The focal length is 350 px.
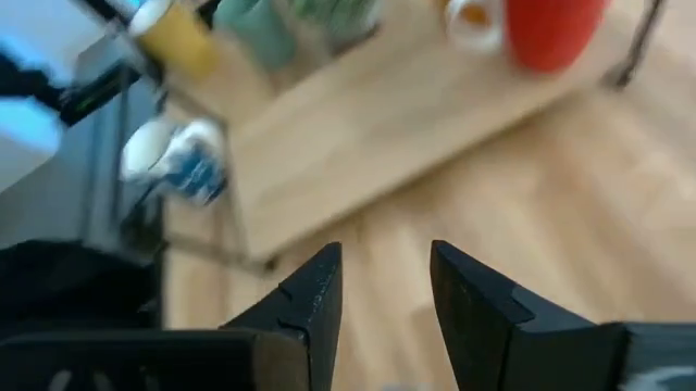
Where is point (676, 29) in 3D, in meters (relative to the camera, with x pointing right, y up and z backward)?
(0.296, 0.154, -0.324)

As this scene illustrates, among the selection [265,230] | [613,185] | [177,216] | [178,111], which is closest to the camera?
[613,185]

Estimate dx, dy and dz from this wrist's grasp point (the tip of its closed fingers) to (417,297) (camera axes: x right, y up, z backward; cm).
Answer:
(4.5, -7.2, -21.2)

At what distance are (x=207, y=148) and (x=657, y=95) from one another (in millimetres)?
463

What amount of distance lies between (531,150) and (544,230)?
0.080 m

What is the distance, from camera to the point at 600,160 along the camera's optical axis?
0.305 metres

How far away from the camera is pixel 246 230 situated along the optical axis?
374 mm

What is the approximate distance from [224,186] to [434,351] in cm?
33.8

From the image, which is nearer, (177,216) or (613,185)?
(613,185)

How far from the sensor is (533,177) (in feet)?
1.057

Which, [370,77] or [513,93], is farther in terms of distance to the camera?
[370,77]

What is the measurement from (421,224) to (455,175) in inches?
2.37

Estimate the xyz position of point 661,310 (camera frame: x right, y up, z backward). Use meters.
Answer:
(0.217, -0.080, -0.249)

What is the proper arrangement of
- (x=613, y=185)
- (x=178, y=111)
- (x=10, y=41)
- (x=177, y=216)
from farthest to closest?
(x=10, y=41) → (x=178, y=111) → (x=177, y=216) → (x=613, y=185)

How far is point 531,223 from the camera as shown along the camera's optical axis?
30.7 cm

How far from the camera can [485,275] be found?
81 millimetres

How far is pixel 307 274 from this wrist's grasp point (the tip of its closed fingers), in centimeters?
3.6

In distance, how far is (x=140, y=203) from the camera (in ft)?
1.641

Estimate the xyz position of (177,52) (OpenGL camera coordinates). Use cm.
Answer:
(-29.6, 24.1, -58.5)

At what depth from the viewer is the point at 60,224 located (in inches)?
84.91

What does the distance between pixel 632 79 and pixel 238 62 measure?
0.541m

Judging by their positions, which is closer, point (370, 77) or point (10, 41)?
point (370, 77)

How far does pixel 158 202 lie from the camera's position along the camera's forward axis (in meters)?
0.526

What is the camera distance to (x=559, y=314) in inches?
2.50

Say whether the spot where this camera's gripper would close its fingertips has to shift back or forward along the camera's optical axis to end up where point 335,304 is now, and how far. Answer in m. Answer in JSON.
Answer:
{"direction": "back", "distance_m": 0.022}

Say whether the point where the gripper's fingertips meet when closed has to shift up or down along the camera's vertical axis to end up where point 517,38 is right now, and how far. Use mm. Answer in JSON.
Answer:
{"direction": "up", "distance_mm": 144}

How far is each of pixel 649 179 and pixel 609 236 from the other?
58 mm
